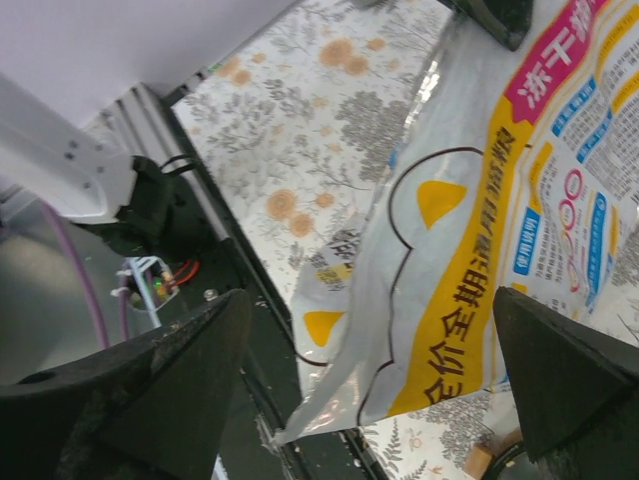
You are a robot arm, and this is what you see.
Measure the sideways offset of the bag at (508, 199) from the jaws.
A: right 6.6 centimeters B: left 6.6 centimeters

A

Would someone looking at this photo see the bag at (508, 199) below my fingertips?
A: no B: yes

A

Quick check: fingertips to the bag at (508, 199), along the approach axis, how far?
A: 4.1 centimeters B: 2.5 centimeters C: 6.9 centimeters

C

